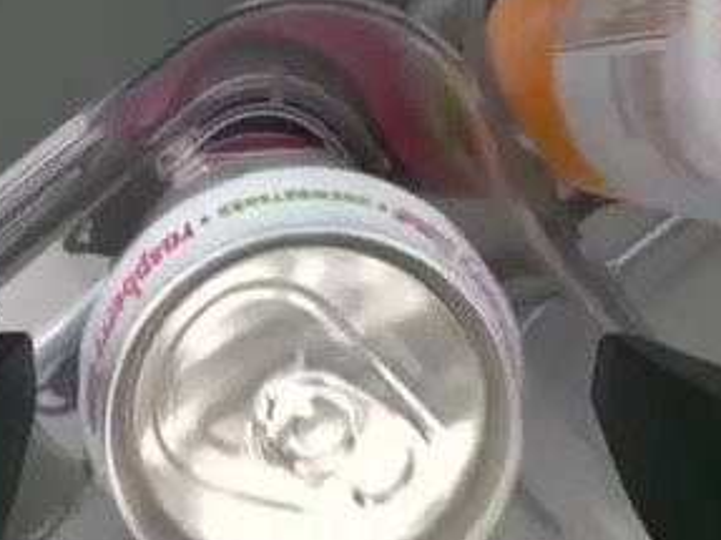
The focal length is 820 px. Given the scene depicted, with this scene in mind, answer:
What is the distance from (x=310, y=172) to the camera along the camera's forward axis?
4.08 inches

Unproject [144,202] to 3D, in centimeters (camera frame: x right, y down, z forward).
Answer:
(-6.0, -1.9, 22.0)

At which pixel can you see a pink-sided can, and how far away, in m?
(307, 415), 0.101 m

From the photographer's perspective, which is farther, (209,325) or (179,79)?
(179,79)

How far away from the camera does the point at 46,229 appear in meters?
0.217

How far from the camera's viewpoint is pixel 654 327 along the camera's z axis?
25.2 centimetres

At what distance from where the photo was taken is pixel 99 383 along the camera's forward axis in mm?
100

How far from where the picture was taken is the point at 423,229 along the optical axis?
0.334ft

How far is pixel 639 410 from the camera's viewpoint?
0.337ft

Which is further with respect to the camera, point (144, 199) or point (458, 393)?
point (144, 199)

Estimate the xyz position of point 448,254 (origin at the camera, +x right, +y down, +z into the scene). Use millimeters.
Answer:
(10, -2, 102)

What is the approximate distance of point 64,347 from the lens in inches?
8.84

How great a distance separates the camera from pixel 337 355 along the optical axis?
0.100 meters

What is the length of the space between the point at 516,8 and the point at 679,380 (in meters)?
0.126

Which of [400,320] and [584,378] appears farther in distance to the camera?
[584,378]

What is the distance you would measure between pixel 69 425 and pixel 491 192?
0.138 m

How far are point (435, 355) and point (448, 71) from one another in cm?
13.6
